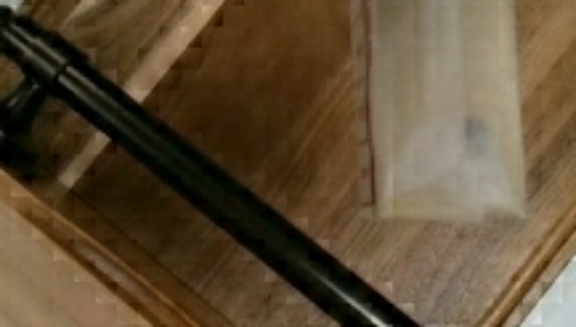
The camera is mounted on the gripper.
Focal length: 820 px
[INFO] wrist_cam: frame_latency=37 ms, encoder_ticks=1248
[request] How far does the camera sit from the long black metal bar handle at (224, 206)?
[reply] ~36.4 cm
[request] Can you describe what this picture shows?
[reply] A long black bar runs diagonally across a brown wooden surface, with a translucent, pale plastic-looking packet or container near the upper right.
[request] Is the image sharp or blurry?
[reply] The image is blurry and low in resolution, with visible blocky compression.
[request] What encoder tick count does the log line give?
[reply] The log line gives an encoder count of 1248 ticks.
